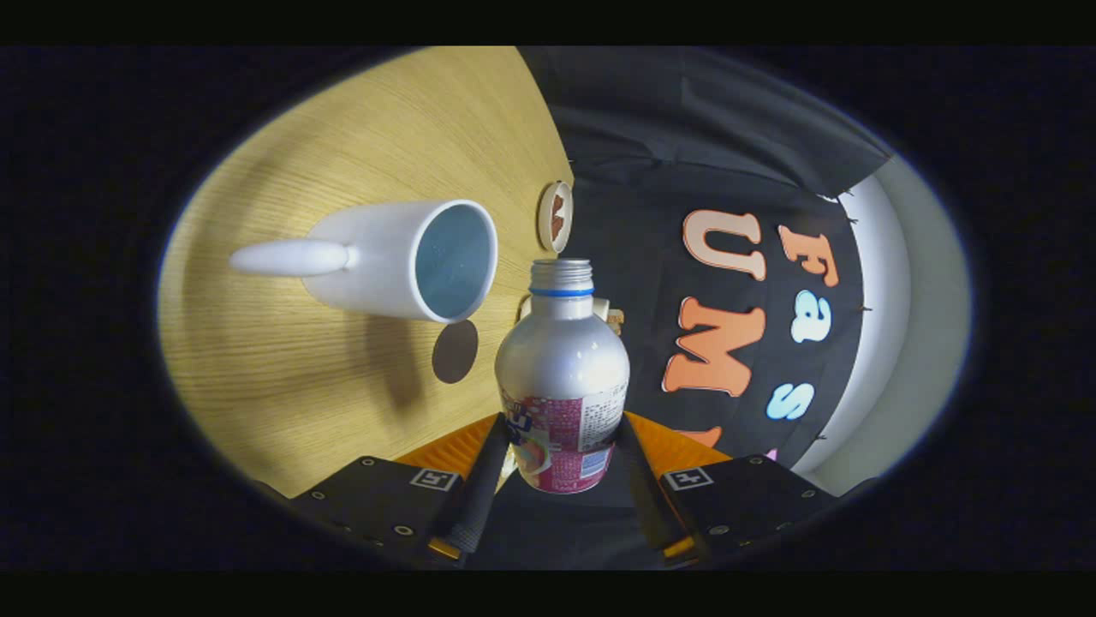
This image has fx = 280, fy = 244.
**Question:** The bottle width?
**Answer:** 5.9 cm, roughly.

**Question:** From the camera, how far is the bottle?
**Answer:** Somewhere near 10.5 cm.

